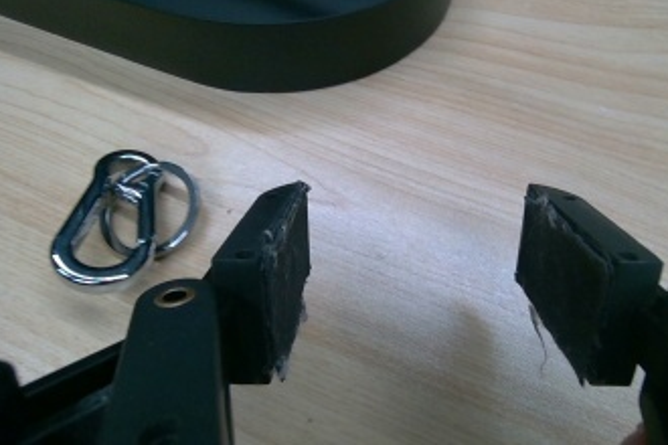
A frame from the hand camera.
For my lab report, what is the width of the shiny metal snap clip at (128, 170)? No need to be exact.
approx. 3 cm

